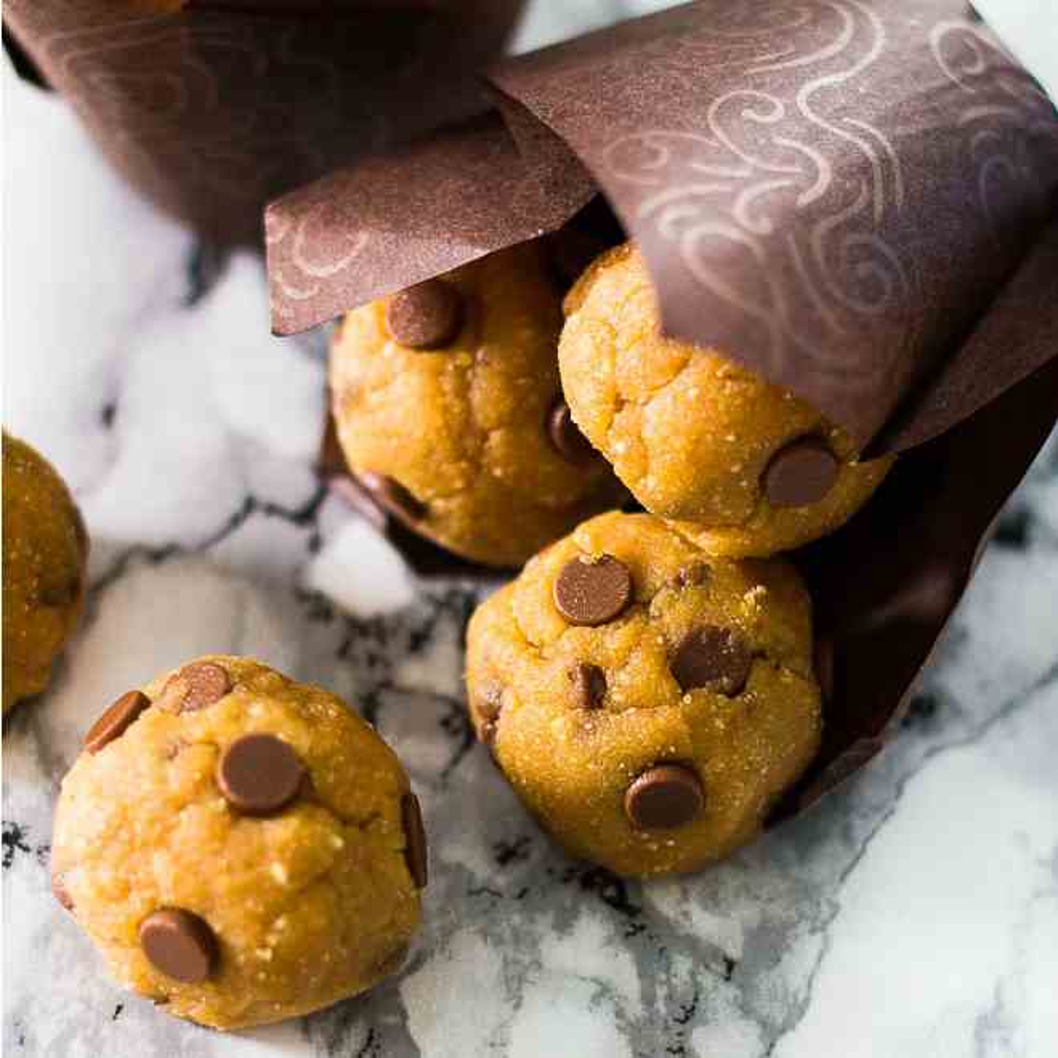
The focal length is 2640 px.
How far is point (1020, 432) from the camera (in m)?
0.276
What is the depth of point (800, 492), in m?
0.260
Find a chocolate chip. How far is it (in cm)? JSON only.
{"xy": [414, 840], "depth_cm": 26.7}
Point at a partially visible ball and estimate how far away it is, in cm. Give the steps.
Position in the image: (646, 693)
Opposite edges: (505, 587), (778, 795)
Span in the image = √((778 − 505)² + (795 − 587)²) = 343 px
Actual span ≈ 3.5 cm
Distance = focal length × actual span ÷ span in the image = 2640 × 3.5 ÷ 343 = 26.9 cm
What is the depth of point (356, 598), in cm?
30.5
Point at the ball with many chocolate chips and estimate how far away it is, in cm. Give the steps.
Position in the image: (241, 845)
Opposite edges: (87, 743), (401, 957)
Span in the image = √((401 − 87)² + (957 − 743)²) = 380 px
Actual span ≈ 3.7 cm
Distance = focal length × actual span ÷ span in the image = 2640 × 3.7 ÷ 380 = 25.7 cm
